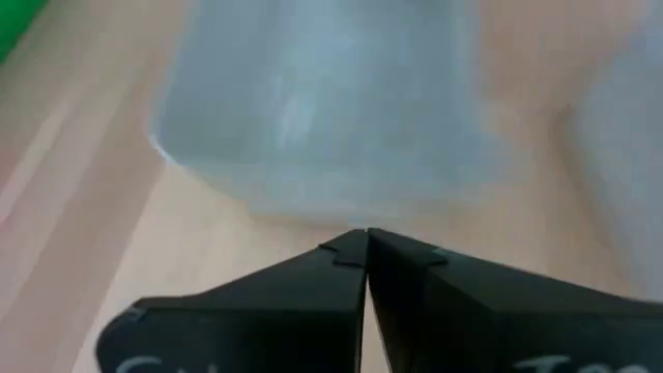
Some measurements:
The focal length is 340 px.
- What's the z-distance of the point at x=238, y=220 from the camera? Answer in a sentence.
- Along the camera's viewing axis, the point at x=238, y=220 is 19.1 cm out.
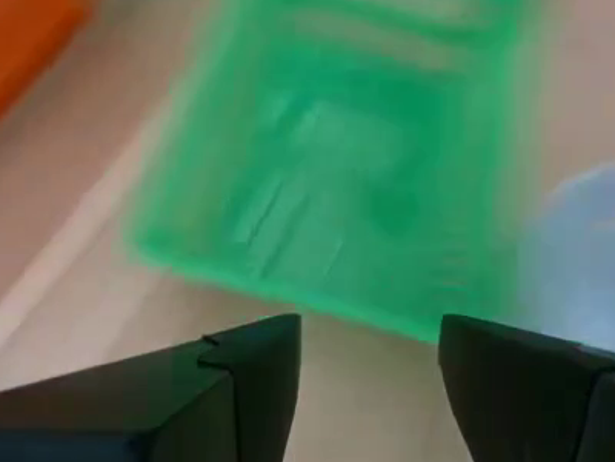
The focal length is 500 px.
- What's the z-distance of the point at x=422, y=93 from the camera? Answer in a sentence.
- Along the camera's viewing axis, the point at x=422, y=93 is 24.0 cm out.
